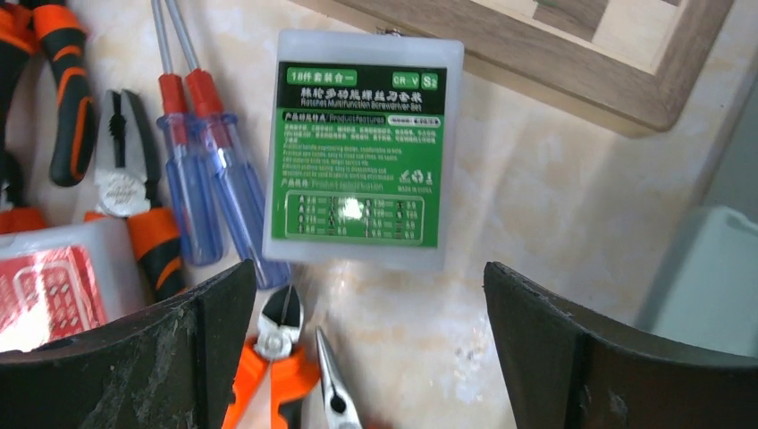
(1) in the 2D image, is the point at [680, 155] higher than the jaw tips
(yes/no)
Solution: Yes.
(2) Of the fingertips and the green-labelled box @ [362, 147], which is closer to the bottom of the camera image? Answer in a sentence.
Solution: The fingertips are nearer the bottom of the camera image than the green-labelled box @ [362, 147].
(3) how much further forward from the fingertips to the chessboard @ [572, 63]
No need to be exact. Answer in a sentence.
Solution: Depth-wise, along the approach, the chessboard @ [572, 63] lies in front of the fingers by 4 inches.
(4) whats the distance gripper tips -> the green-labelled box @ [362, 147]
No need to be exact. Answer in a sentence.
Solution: The straight-line distance between the gripper tips and the green-labelled box @ [362, 147] is 2 inches.
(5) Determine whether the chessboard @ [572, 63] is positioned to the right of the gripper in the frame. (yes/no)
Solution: yes
